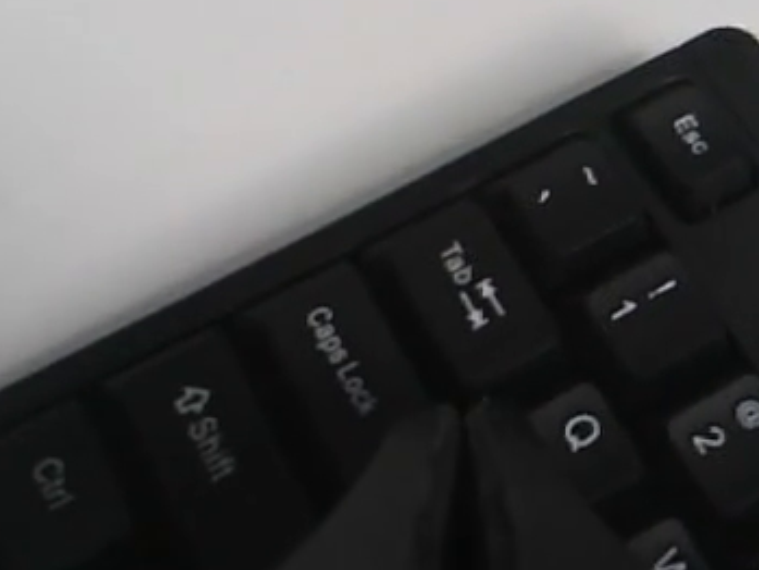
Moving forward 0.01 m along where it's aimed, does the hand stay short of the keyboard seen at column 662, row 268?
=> Yes
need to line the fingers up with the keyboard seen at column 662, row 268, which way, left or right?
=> right
